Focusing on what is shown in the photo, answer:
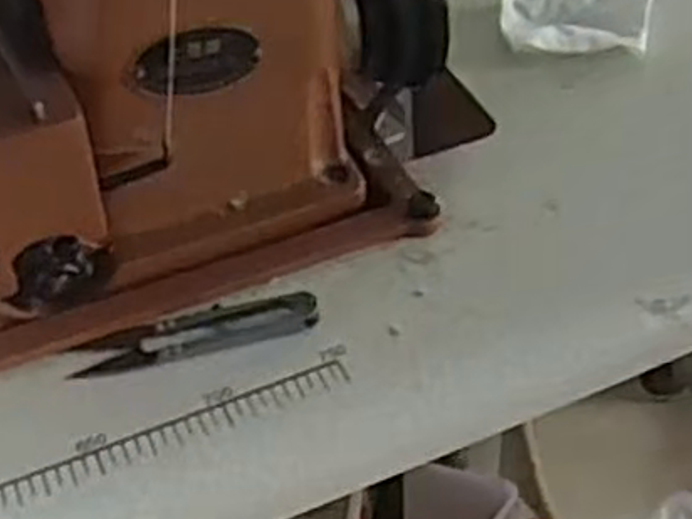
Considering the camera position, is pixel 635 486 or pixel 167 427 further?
pixel 635 486

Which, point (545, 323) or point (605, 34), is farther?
point (605, 34)

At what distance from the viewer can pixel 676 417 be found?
4.306ft

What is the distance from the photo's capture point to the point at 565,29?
62.0 centimetres

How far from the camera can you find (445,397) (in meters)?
0.464

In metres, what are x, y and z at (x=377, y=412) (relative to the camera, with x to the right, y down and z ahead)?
(0.013, 0.062, 0.455)

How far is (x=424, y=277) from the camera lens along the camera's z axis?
1.630 ft

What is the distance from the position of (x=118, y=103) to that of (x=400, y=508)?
2.218 ft

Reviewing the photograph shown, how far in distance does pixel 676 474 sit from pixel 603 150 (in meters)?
0.826

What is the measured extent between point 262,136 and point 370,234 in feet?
0.214

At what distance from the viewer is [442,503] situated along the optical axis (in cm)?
98.7

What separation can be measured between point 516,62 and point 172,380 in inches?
10.31

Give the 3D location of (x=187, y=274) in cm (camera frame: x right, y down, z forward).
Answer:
(-6.9, 0.7, 49.7)

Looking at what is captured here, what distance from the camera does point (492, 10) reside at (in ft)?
2.091

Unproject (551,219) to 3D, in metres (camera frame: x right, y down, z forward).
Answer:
(0.096, -0.019, 0.524)

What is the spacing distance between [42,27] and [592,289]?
25.5cm

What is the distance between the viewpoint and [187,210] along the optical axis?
499 millimetres

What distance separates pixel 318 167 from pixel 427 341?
10.4 cm

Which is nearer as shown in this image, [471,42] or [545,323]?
[545,323]

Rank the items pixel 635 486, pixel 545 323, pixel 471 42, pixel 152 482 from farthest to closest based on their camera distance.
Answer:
pixel 635 486 → pixel 471 42 → pixel 545 323 → pixel 152 482

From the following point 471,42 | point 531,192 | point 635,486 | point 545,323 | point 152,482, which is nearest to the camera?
point 152,482

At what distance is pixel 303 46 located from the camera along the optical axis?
1.591 ft

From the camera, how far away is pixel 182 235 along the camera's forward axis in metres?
0.502
